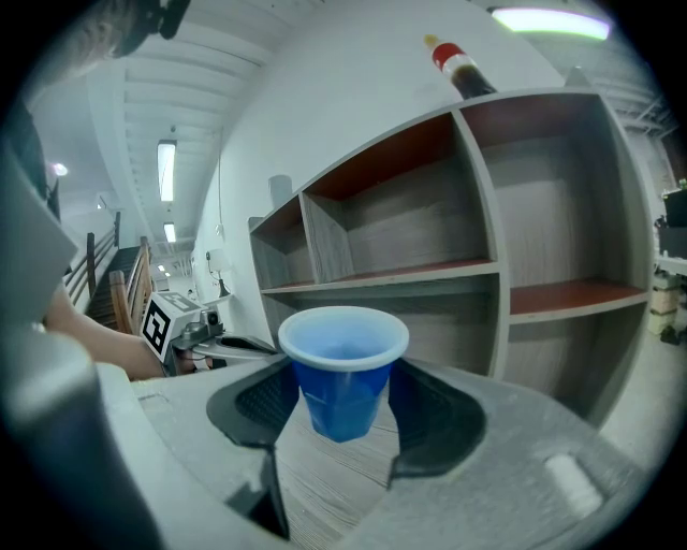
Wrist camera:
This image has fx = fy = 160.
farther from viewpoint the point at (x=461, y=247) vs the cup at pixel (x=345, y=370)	The point at (x=461, y=247)
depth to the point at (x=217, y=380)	1.8 inches
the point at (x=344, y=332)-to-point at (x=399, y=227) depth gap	9.1 inches
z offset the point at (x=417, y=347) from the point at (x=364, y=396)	11.1 inches
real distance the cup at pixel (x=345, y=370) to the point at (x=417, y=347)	14.4 inches
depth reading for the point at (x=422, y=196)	11.6 inches
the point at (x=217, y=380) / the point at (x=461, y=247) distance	14.2 inches
